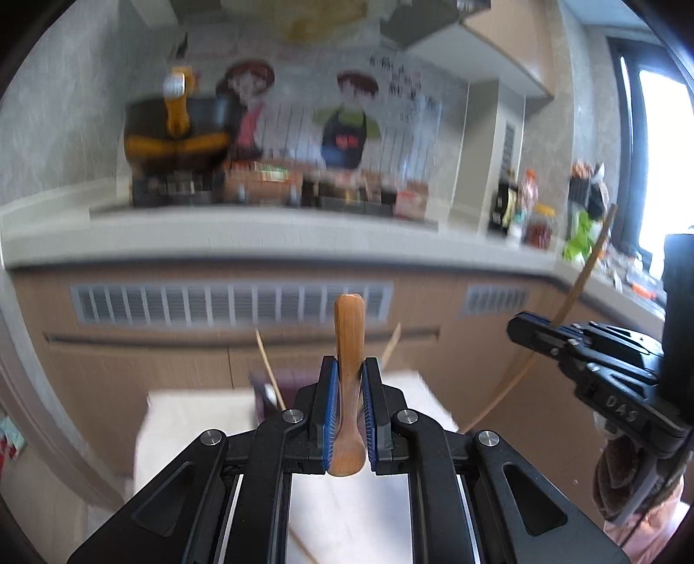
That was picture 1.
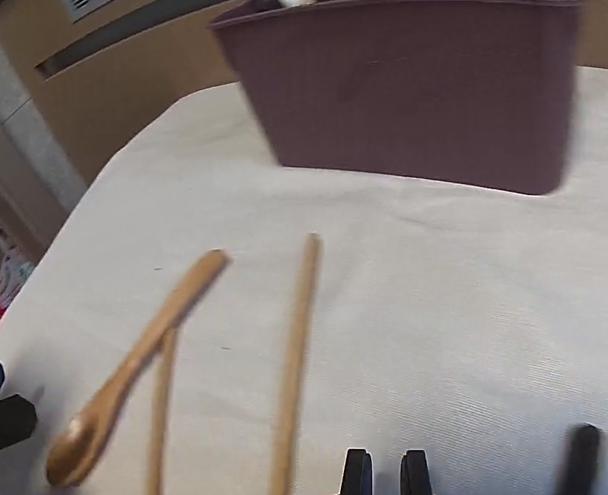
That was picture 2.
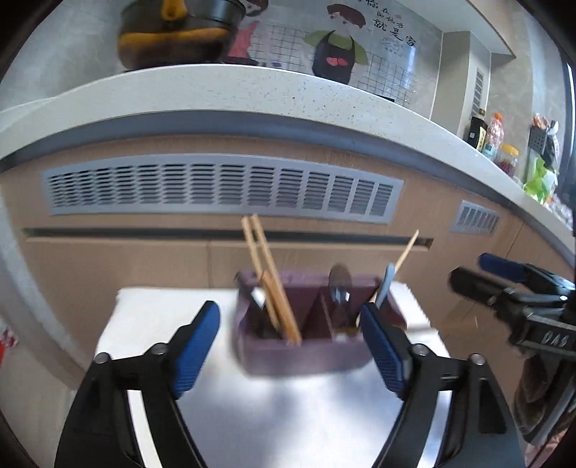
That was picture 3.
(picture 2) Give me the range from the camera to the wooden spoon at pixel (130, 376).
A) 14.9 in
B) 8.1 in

B

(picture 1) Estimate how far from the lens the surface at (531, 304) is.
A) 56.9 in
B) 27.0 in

B

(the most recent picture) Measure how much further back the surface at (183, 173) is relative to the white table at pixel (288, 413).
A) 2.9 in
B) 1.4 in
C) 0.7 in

B

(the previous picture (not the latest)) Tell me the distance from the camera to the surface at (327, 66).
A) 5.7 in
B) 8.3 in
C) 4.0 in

B

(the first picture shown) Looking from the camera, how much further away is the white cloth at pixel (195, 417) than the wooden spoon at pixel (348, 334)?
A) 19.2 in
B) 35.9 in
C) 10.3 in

C

